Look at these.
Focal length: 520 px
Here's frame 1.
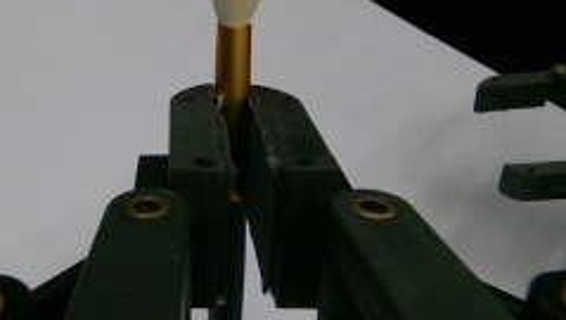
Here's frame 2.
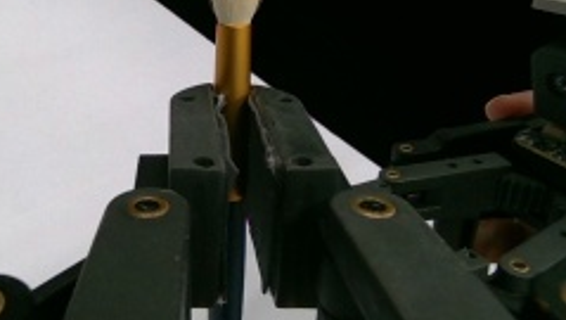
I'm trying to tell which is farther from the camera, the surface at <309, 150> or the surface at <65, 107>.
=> the surface at <65, 107>
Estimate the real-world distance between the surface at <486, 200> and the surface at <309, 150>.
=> 148mm
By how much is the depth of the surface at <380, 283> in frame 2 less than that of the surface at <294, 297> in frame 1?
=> 28mm
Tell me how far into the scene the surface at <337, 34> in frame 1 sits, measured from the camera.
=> 488mm
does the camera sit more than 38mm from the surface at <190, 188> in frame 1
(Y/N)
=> Y
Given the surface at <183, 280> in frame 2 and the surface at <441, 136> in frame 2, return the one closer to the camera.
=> the surface at <183, 280> in frame 2
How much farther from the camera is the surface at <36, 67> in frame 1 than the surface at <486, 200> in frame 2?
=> 130mm
